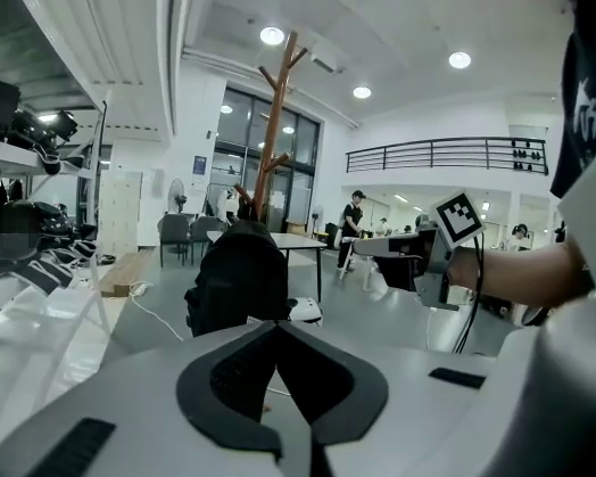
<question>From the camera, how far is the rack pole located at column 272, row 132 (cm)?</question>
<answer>48.5</answer>
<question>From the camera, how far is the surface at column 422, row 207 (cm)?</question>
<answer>631.6</answer>
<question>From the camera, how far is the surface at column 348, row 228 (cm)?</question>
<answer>349.9</answer>
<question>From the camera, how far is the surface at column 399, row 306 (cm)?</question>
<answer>227.3</answer>
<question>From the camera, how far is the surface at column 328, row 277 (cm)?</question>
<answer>309.9</answer>
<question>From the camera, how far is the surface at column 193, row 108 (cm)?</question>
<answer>322.6</answer>
